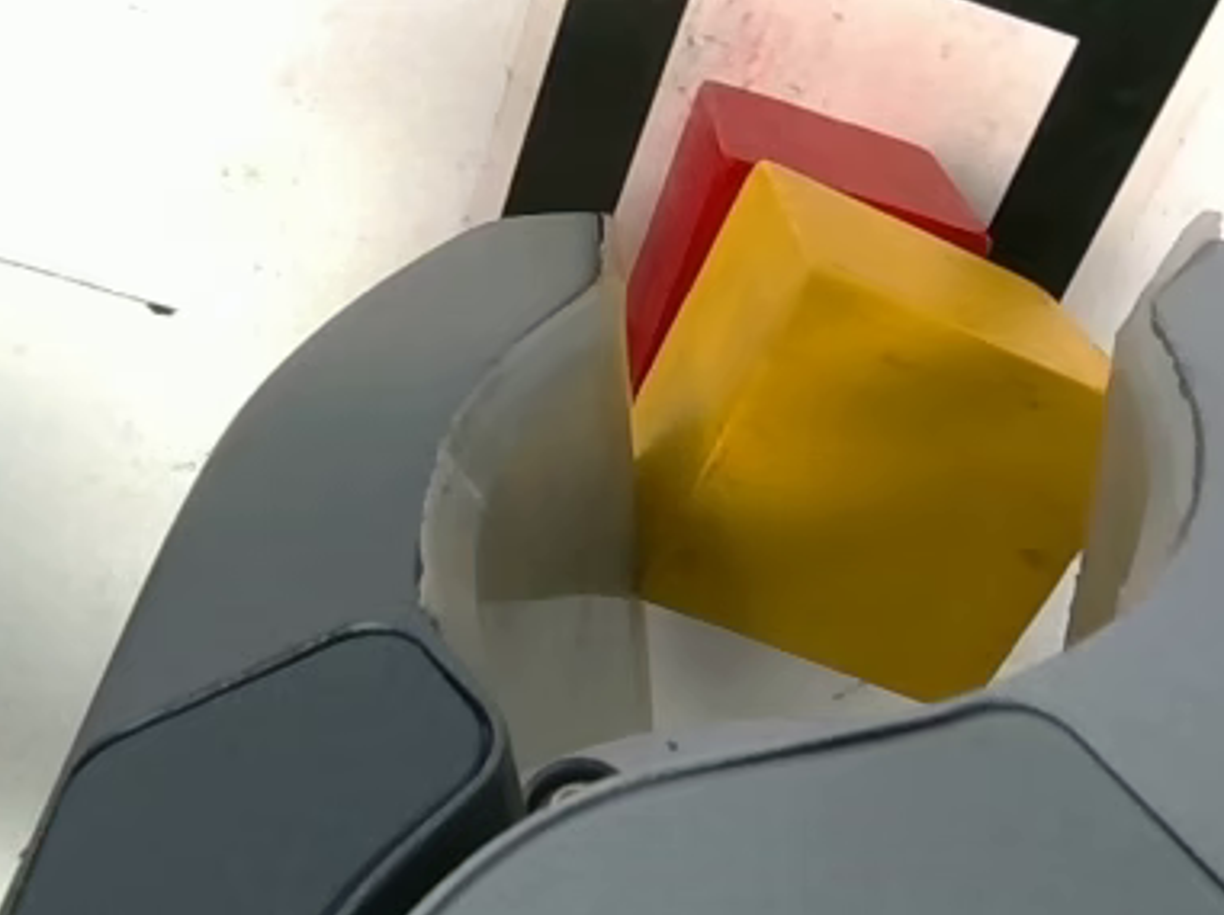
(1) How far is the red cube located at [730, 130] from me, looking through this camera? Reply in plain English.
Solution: Roughly 18.2cm from the viewpoint.
